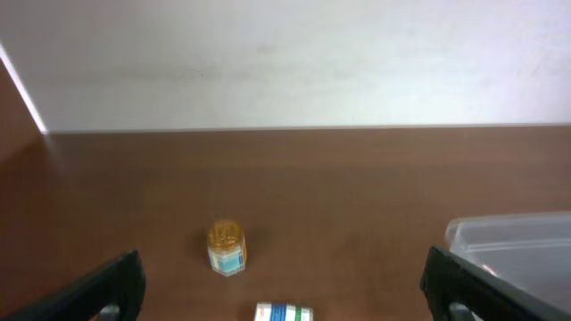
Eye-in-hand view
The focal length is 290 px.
* **remaining stroke from the gripper tips to the gold lid:** 7.2 inches
* **required lateral move for the gold lid:** Left
